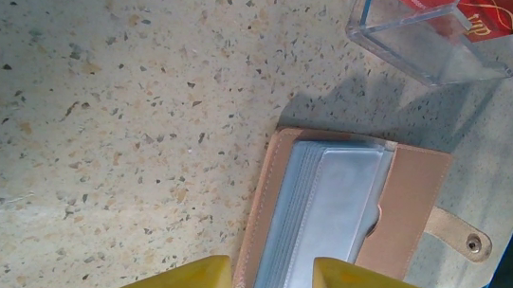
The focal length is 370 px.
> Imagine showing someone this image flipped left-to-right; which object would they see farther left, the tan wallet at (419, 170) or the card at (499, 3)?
the card
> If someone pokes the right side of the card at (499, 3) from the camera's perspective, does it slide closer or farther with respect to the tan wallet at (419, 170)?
closer
